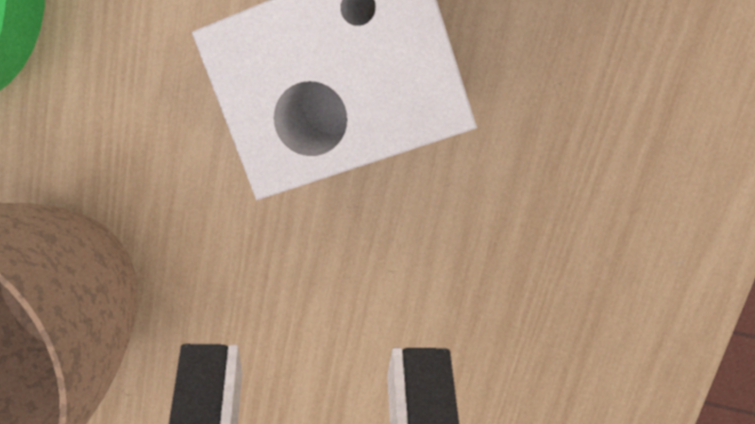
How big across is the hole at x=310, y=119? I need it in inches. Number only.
0.8

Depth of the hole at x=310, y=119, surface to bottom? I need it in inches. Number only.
1.5

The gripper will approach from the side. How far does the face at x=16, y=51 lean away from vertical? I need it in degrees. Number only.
0

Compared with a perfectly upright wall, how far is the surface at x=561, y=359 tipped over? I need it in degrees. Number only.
90

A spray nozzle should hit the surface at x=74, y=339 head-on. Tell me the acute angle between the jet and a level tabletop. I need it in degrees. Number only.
1

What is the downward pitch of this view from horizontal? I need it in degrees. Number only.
74

